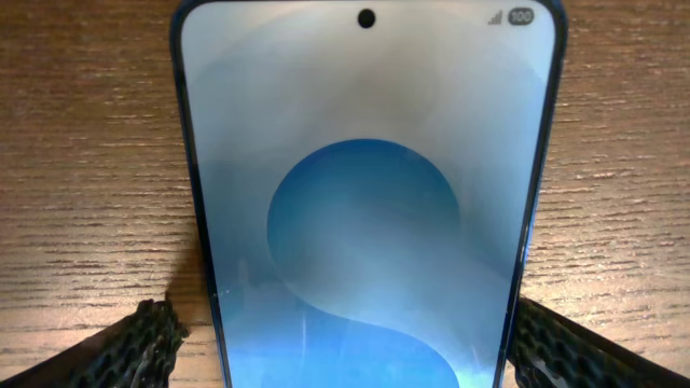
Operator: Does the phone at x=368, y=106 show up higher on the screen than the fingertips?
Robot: yes
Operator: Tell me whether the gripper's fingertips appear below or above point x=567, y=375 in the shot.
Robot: above
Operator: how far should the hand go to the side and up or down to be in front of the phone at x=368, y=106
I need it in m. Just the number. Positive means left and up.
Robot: [-0.006, 0.057]
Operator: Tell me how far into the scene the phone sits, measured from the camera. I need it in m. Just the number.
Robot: 0.073
